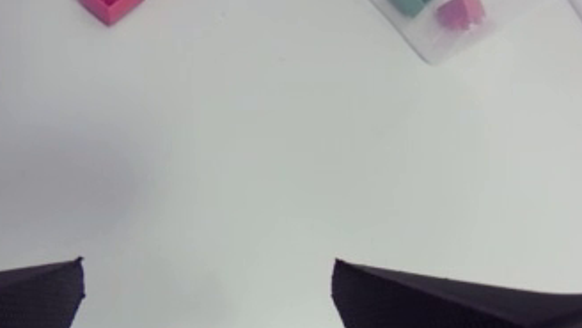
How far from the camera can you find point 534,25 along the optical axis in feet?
1.33

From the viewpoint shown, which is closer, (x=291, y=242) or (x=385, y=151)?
(x=291, y=242)

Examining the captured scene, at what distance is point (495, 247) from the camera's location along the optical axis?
29.0 centimetres

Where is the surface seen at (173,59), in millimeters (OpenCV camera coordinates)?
(-72, -66, 237)

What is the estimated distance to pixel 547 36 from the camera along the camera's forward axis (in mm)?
412

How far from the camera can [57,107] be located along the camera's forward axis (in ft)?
0.67

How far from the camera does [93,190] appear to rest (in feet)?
0.66

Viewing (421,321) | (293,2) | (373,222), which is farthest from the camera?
(293,2)

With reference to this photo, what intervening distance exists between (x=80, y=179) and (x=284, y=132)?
12.5cm

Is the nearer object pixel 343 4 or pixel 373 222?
pixel 373 222

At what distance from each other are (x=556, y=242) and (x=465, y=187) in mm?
138

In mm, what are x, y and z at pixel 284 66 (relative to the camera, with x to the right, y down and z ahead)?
(-3, -64, 263)

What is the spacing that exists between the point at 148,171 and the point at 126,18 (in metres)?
0.10

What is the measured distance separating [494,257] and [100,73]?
12.29 inches

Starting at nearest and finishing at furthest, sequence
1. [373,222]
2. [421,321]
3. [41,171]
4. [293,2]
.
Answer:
[421,321] < [41,171] < [373,222] < [293,2]

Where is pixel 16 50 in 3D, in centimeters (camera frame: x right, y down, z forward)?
(-16.8, -7.4, 20.3)

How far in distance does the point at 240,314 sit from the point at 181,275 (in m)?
0.04

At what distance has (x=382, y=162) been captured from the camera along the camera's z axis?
0.883 feet

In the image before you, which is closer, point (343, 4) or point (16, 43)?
point (16, 43)

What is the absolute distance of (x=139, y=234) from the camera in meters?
0.20

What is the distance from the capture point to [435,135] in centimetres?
29.3

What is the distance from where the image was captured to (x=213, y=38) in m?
0.25

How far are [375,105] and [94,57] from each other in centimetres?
18.9
